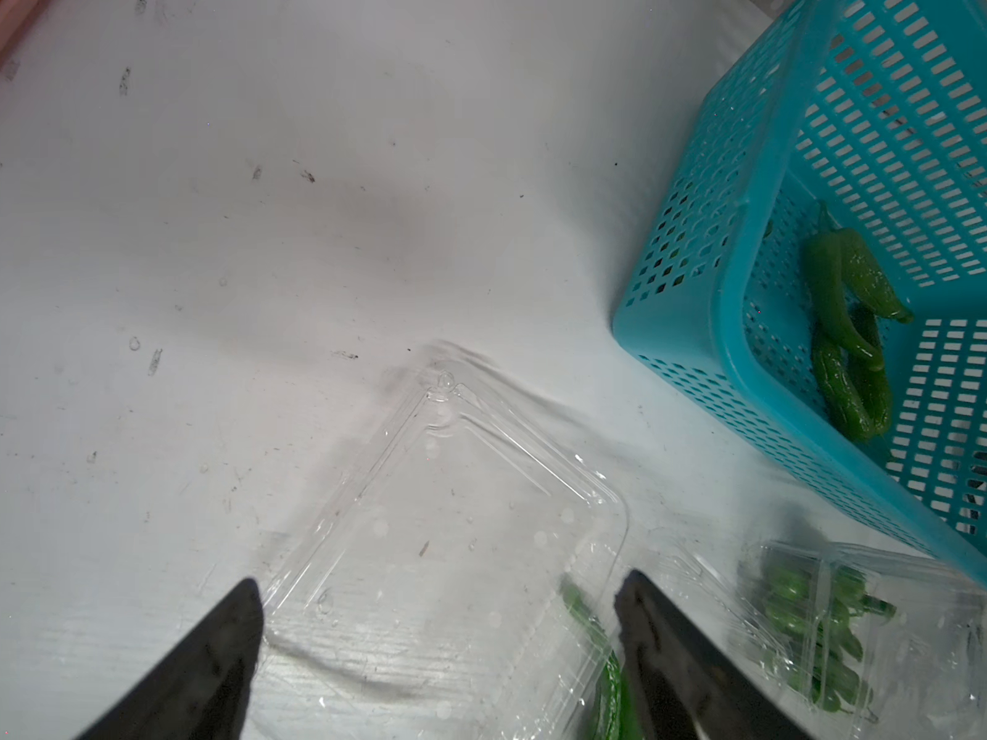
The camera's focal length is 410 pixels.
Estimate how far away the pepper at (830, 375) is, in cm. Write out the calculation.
Physical size ≈ 8.2 cm
Endpoints: (813, 335), (860, 441)
Apparent size = √((860 − 813)² + (441 − 335)²) = 116 px
Depth = focal length × physical size / apparent size = 410 × 8.2 / 116 = 29.0 cm
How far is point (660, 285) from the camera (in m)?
0.223
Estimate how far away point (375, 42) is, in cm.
22.1
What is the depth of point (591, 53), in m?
0.266
